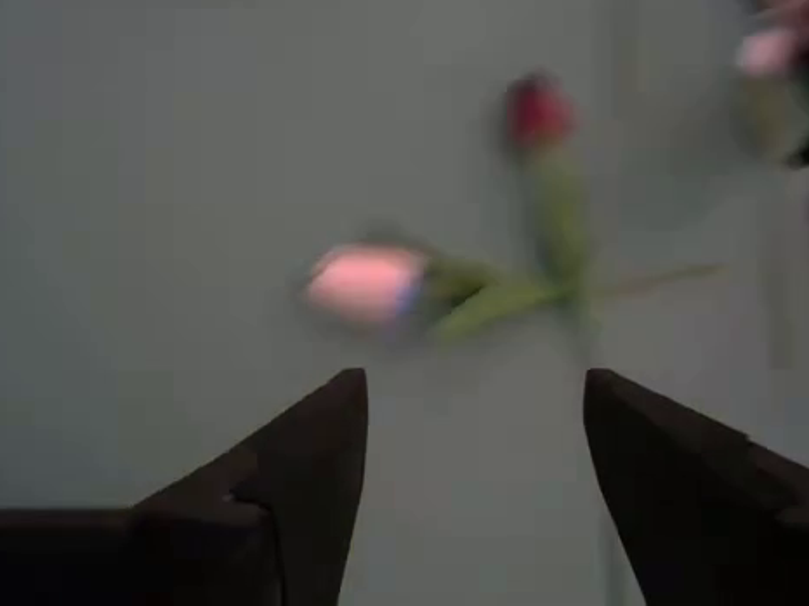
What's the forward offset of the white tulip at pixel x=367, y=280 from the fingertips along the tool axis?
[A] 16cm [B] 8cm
A
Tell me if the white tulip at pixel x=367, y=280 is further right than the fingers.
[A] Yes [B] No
B
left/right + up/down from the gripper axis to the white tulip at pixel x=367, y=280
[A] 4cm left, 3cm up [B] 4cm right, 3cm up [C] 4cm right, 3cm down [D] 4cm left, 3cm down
D
